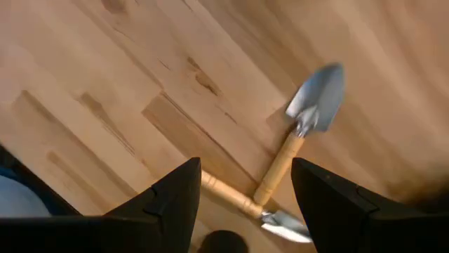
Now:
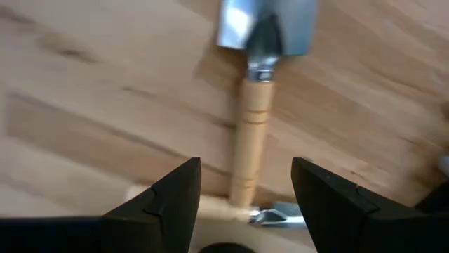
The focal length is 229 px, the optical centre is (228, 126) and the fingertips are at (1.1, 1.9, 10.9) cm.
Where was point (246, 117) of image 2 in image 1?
[284, 151]
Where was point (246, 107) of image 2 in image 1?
[286, 147]
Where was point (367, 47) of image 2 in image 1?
[356, 140]
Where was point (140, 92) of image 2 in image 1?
[232, 118]
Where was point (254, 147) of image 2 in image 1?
[281, 170]
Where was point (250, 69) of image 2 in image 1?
[296, 129]
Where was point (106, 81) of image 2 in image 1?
[217, 106]
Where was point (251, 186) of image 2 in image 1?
[270, 193]
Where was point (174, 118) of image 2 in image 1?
[243, 139]
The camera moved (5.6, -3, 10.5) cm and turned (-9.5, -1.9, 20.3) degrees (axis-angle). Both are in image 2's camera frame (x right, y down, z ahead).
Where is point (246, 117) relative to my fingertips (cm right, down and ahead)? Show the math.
In image 1: (284, 151)
Lens distortion: small
Without the rotation = (284, 151) rotated by (9.5, 1.9, -20.3) degrees = (291, 91)
Shift in x = 291 - 246 = 45 px
Pixels from centre = 291 - 228 = 63 px
Depth = (focal length × move right - pixels from centre × move ahead) / shift = (229 × 5.6 - 63 × 10.5) / 45 = (1282.4 - 661.5) / 45 = 620.9 / 45 = 13.8 cm
Right of the camera = (x - centre x) × depth / focal length = (246 - 228) × 13.8 / 229 = 1.1 cm
Down from the camera = (y - centre y) × depth / focal length = (117 - 126) × 13.8 / 229 = -0.5 cm
From the fingertips = (right, down, depth) - fingertips = (1.1, -0.5, 13.8) - (1.1, 1.9, 10.9) = (0.0, -2.4, 2.9) cm
Would closing now pinch that exact spot? no
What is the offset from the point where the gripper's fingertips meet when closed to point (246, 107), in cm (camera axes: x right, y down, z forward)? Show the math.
In image 1: (286, 147)
Lens distortion: small
Without the rotation = (286, 147) rotated by (9.5, 1.9, -20.3) degrees = (291, 87)
Shift in x = 291 - 246 = 45 px
Pixels from centre = 291 - 228 = 63 px
Depth = (focal length × move right - pixels from centre × move ahead) / shift = (229 × 5.6 - 63 × 10.5) / 45 = (1282.4 - 661.5) / 45 = 620.9 / 45 = 13.8 cm
Right of the camera = (x - centre x) × depth / focal length = (246 - 228) × 13.8 / 229 = 1.1 cm
Down from the camera = (y - centre y) × depth / focal length = (107 - 126) × 13.8 / 229 = -1.1 cm
From the fingertips = (right, down, depth) - fingertips = (1.1, -1.1, 13.8) - (1.1, 1.9, 10.9) = (0.0, -3.0, 2.9) cm
Would closing now pinch that exact spot? no
